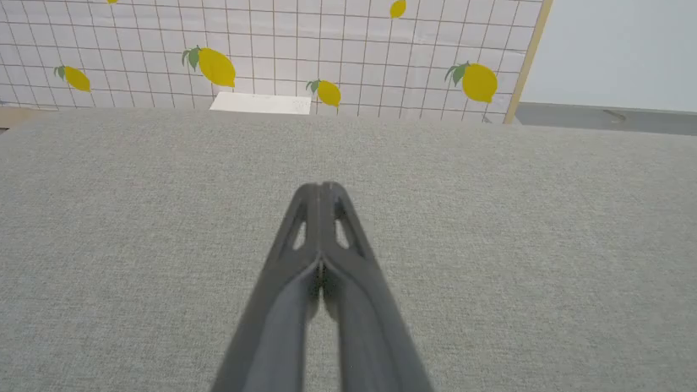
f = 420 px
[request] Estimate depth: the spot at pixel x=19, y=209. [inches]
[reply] 11.5 in
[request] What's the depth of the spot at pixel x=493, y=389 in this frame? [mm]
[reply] 219 mm
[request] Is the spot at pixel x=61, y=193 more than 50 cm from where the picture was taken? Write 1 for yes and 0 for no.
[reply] 0
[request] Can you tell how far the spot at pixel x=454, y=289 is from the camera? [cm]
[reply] 26.4 cm
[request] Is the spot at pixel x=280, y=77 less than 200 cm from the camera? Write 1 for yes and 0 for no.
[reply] 1
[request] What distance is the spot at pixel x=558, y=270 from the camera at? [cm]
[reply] 28.4 cm
